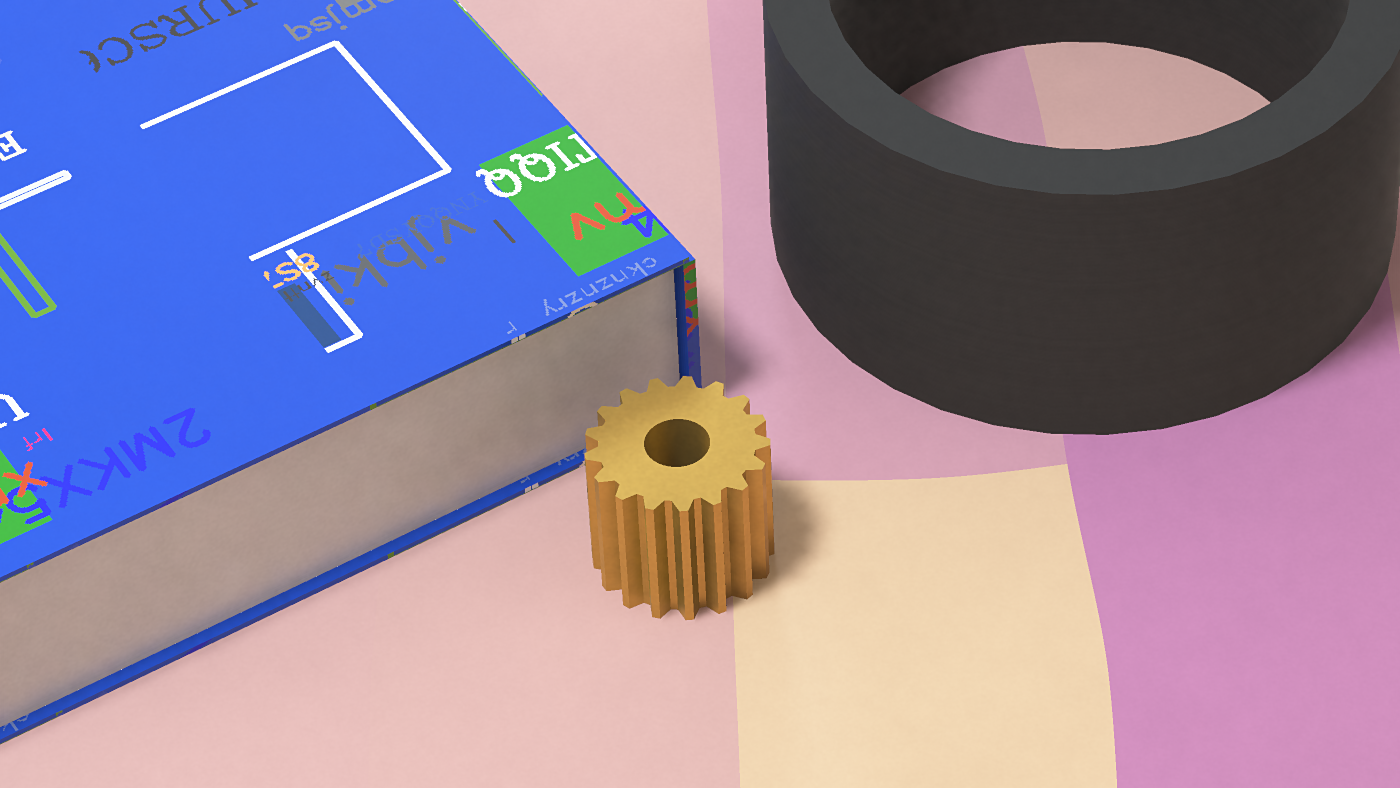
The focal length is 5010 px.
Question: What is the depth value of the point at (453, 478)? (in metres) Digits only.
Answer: 0.714

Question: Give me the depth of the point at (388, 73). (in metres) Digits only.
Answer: 0.738

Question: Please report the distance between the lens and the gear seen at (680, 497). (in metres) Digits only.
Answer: 0.689

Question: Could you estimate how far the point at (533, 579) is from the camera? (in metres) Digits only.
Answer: 0.710

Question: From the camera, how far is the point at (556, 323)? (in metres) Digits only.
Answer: 0.702

